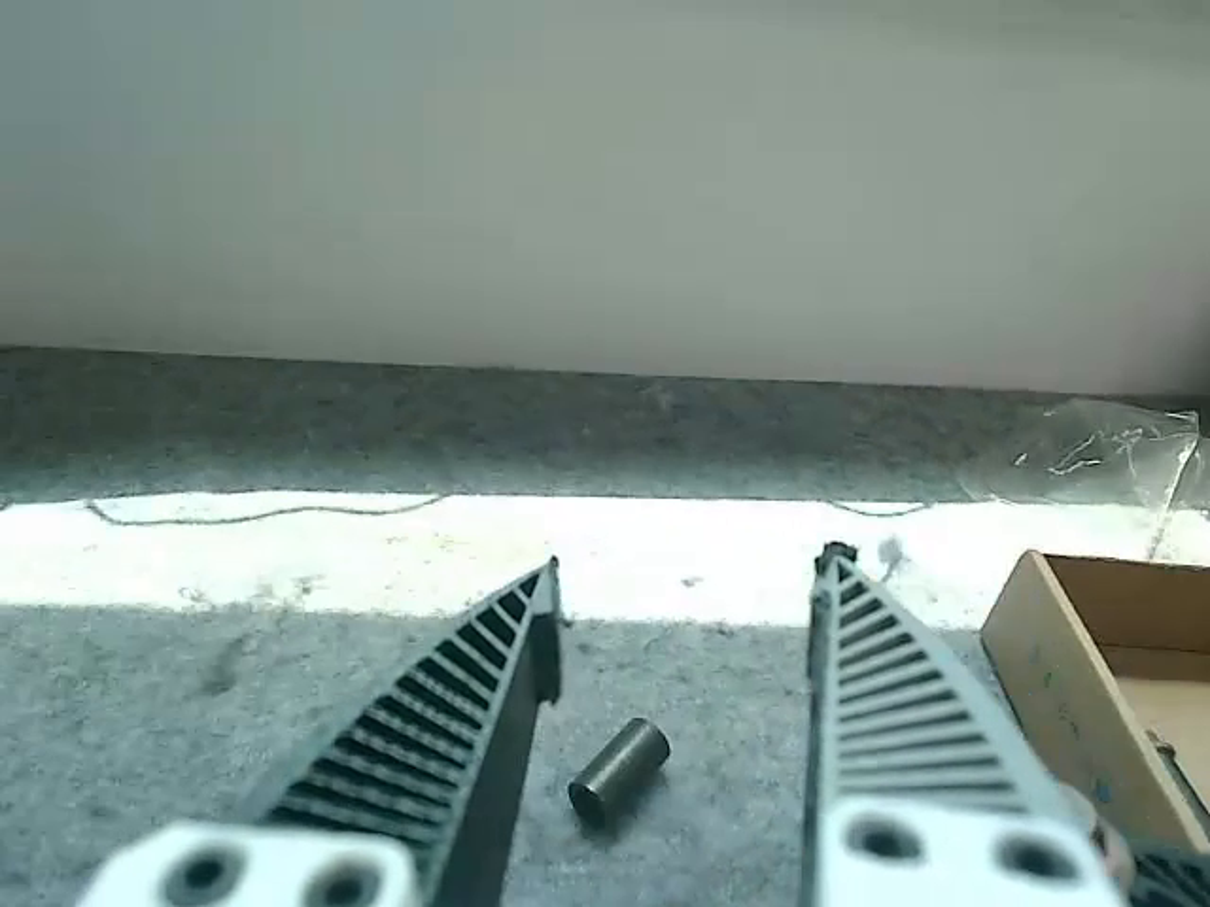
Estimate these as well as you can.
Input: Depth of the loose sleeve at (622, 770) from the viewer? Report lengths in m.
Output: 0.275 m.
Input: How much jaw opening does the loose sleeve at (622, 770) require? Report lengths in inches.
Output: 0.7 in.
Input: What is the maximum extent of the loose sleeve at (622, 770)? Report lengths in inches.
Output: 1.5 in.
